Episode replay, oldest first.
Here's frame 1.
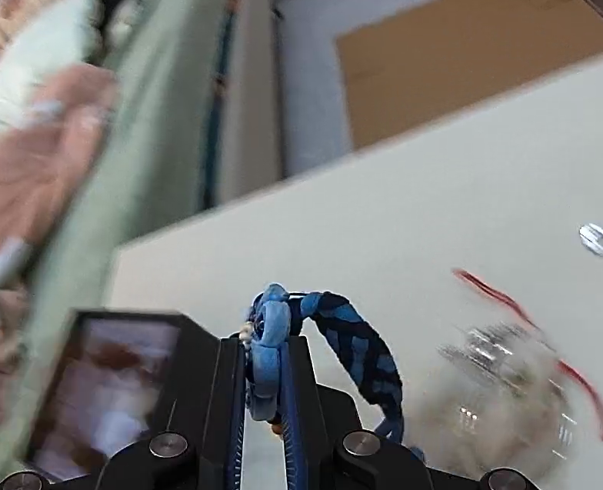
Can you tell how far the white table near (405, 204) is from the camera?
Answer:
around 11.3 in
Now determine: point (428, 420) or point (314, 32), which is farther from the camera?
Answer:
point (314, 32)
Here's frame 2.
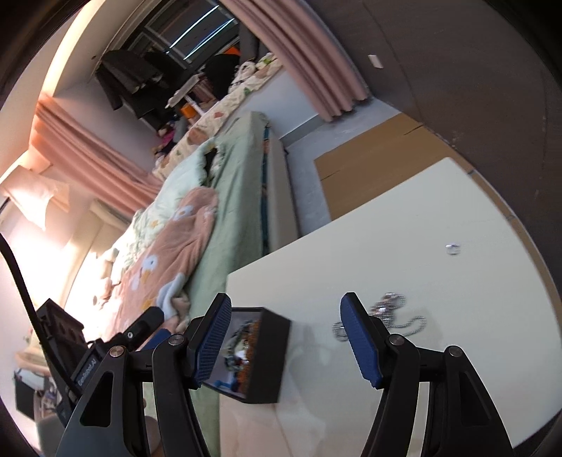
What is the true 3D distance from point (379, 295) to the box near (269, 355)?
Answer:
around 5.5 in
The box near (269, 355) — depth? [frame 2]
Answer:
around 8.8 in
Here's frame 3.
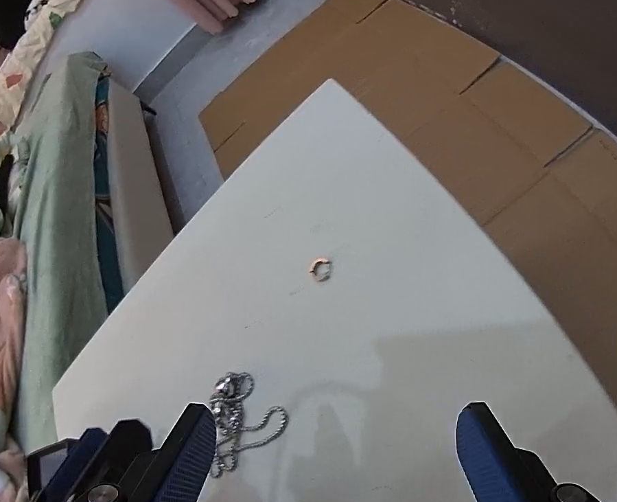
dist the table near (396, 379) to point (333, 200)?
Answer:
around 4.4 in
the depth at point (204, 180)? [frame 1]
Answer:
around 25.8 in
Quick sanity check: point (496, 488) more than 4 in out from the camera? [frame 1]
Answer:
no
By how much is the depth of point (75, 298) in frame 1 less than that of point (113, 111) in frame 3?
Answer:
30.3 in
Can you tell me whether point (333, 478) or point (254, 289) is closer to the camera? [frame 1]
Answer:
point (333, 478)
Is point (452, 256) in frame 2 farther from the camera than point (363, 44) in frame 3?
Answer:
no
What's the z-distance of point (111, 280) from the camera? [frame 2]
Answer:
around 43.0 in
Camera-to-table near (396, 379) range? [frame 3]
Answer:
around 7.5 in
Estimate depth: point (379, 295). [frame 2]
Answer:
around 8.6 in
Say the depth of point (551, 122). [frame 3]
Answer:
around 24.7 in
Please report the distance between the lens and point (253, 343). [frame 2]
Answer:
around 8.6 in
